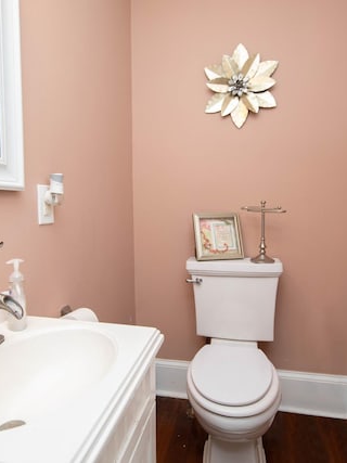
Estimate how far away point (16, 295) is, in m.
0.826
